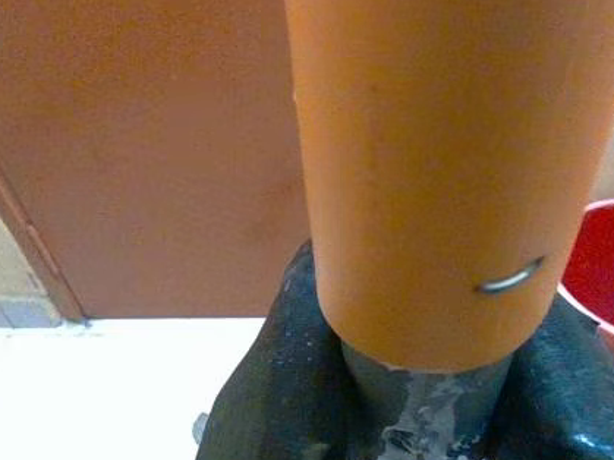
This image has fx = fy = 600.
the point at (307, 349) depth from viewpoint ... 66 millimetres.
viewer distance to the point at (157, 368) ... 982 millimetres.
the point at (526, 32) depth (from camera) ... 46 millimetres.
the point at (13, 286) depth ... 1051 millimetres.
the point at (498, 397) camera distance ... 69 millimetres.
